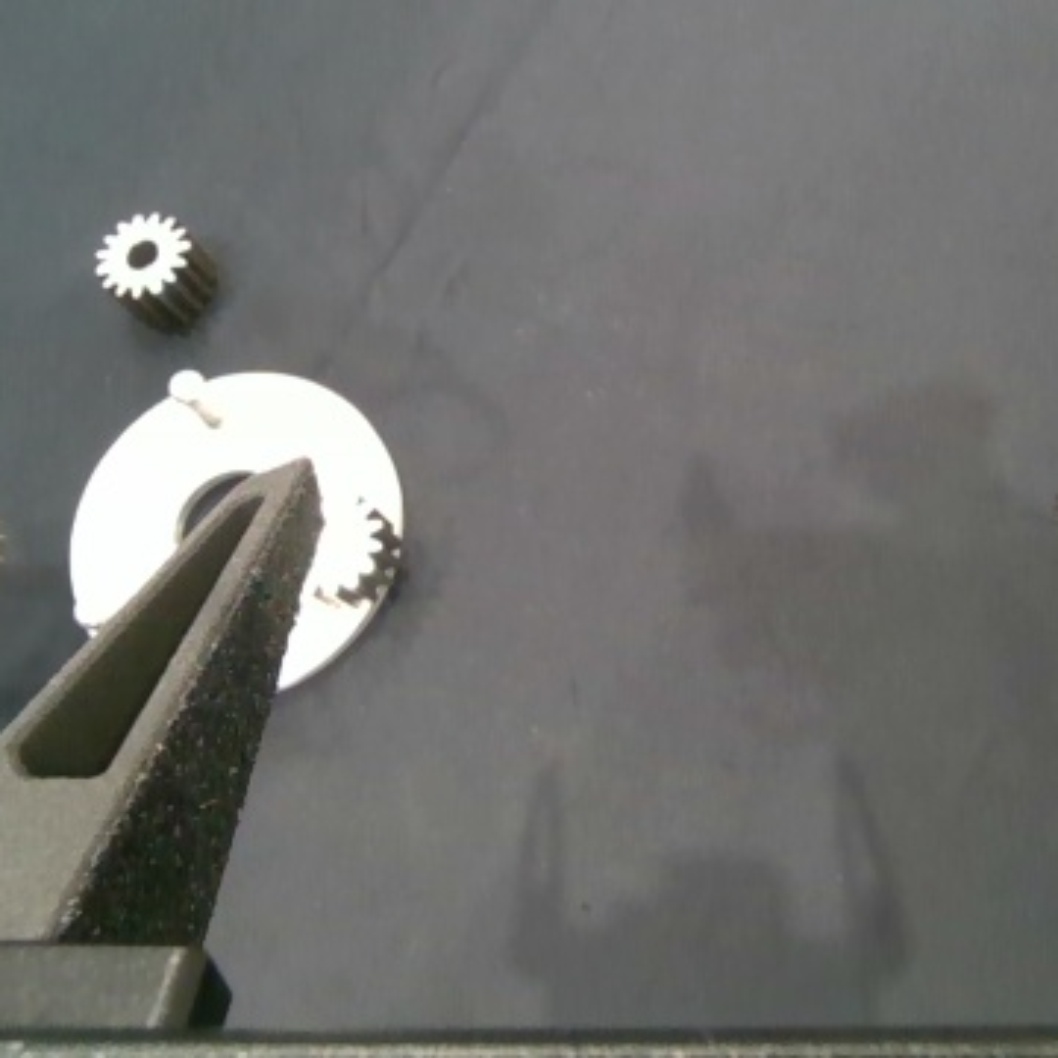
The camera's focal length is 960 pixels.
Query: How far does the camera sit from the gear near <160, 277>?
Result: It's 41.2 centimetres away.
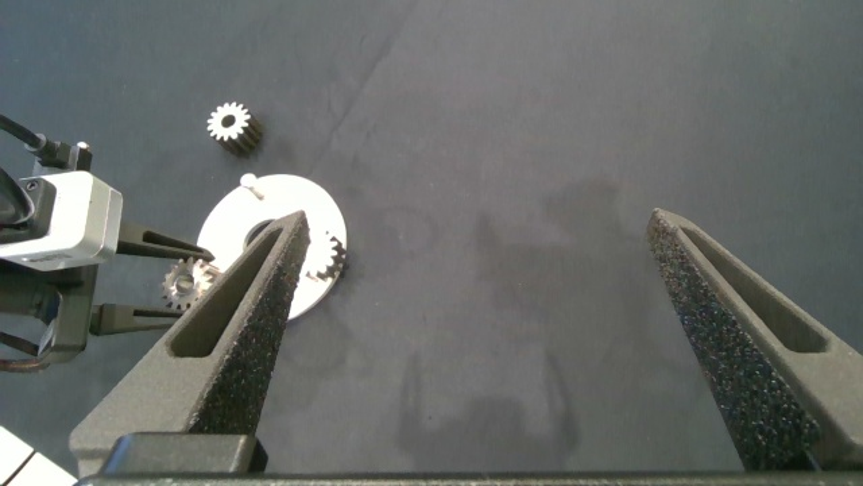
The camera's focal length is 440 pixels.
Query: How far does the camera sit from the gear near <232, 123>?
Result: It's 43.2 centimetres away.
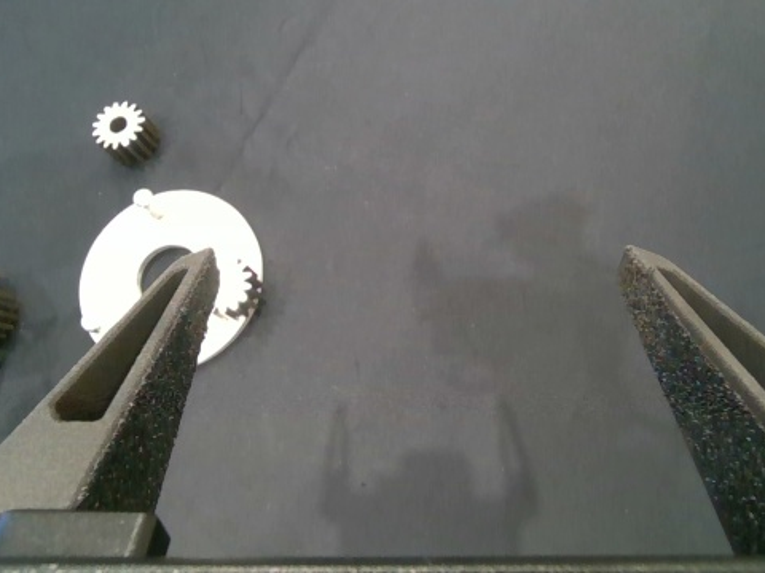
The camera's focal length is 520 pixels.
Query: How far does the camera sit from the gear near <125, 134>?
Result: It's 40.4 centimetres away.
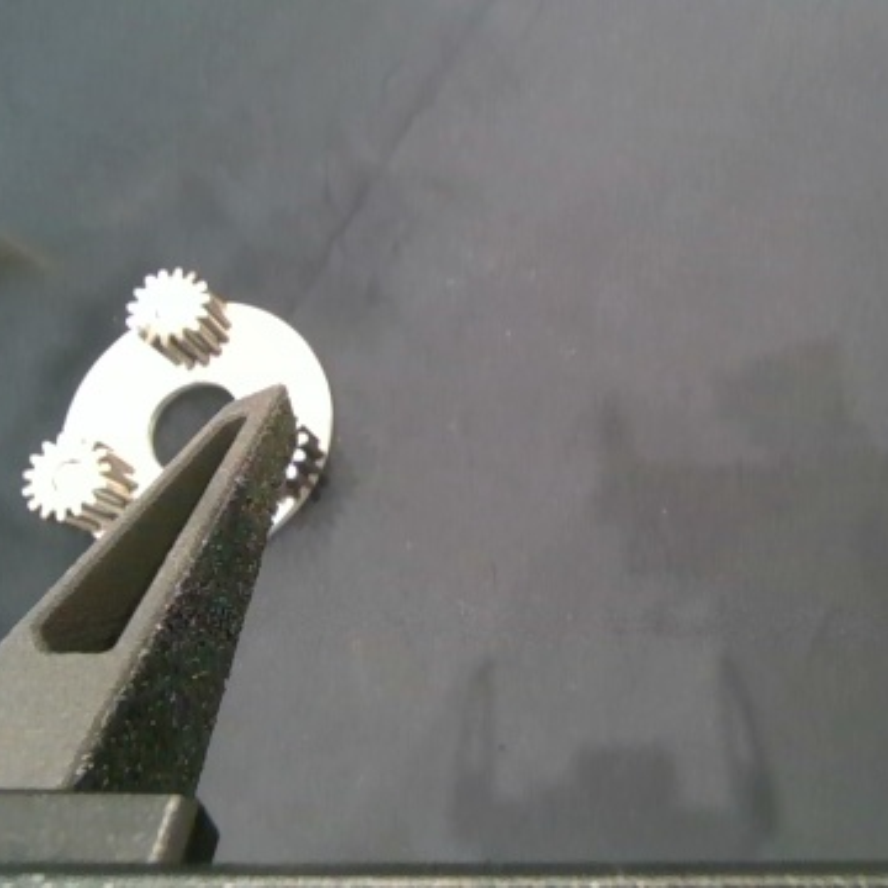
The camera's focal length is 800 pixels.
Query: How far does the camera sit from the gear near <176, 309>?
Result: It's 38.8 centimetres away.
